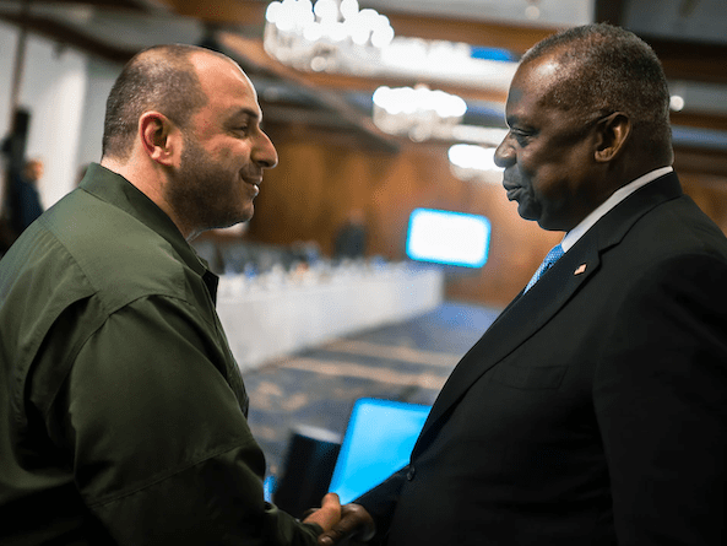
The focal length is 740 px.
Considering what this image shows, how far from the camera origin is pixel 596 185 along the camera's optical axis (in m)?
1.07

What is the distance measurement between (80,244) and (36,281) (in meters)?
0.08

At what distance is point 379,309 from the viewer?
37.0 feet

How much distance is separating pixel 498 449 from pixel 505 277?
1729cm

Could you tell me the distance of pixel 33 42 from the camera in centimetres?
1043

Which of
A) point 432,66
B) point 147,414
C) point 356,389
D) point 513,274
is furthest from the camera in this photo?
point 513,274

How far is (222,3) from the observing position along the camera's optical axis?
759cm

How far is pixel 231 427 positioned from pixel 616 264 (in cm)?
56

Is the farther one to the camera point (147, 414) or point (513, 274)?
point (513, 274)

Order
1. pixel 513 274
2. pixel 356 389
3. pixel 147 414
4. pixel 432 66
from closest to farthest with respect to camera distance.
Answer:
pixel 147 414, pixel 356 389, pixel 432 66, pixel 513 274

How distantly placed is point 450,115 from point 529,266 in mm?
8671

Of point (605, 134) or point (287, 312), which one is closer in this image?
point (605, 134)

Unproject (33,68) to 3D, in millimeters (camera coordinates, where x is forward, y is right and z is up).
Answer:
(10583, -4719, 2929)

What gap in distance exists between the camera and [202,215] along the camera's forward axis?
1274mm

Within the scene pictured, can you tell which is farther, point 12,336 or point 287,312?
point 287,312

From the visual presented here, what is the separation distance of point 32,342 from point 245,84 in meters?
0.55

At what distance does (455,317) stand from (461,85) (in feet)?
15.0

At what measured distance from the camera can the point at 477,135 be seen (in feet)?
50.4

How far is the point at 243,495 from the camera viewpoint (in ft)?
3.29

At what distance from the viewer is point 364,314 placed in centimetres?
1055

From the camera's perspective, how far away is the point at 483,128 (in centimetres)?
1469

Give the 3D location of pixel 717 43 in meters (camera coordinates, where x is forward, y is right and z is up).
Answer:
(7.33, 3.52, 2.28)

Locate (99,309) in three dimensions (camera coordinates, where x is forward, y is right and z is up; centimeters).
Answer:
(99, -35, -5)
